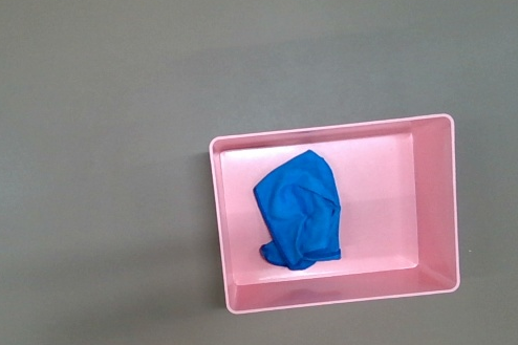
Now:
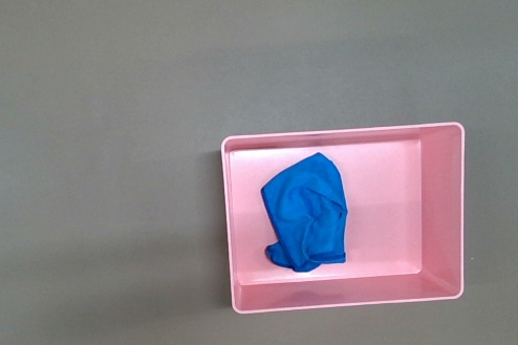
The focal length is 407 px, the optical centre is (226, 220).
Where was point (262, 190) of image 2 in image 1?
[254, 189]
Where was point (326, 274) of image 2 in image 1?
[322, 271]
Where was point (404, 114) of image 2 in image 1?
[394, 108]
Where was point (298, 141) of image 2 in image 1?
[288, 138]
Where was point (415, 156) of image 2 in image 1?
[407, 150]
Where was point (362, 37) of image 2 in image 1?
[349, 32]
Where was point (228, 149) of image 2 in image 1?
[217, 150]
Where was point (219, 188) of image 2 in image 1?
[211, 189]
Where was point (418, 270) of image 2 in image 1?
[415, 264]
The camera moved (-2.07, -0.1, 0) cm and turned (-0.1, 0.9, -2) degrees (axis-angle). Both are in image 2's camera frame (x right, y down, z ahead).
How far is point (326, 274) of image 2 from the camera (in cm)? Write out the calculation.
Match in image 1: (322, 271)
Lens distortion: small
With the camera's turn undone = (322, 271) rotated by (0.1, -0.9, 2) degrees = (313, 273)
Disparity in x = 313 − 326 = -13 px
Pixels from centre = 313 − 226 = 87 px
Depth = (focal length × move right − pixels from centre × move ahead) ÷ disparity = (407 × (-2.07) − 87 × 0) ÷ (-13) = (-842.49 − 0) ÷ (-13) = -842.49 ÷ (-13) = 64.8 cm
